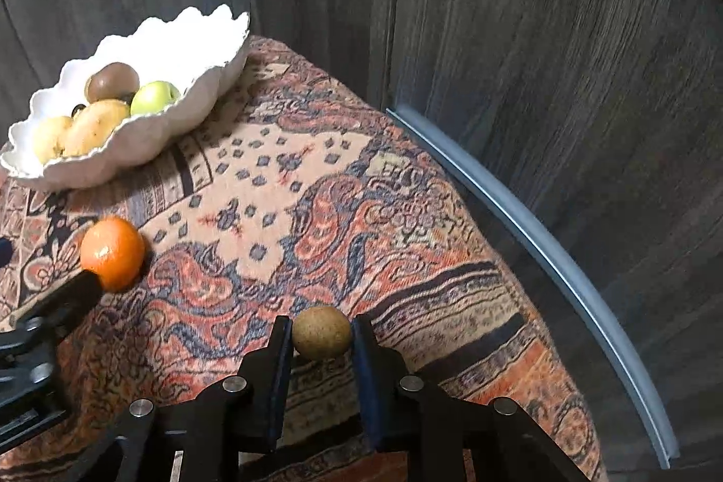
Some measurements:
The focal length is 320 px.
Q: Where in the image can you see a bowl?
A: (215, 69)
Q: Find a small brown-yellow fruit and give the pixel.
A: (322, 330)
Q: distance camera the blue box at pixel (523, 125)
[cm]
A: I don't see a blue box.
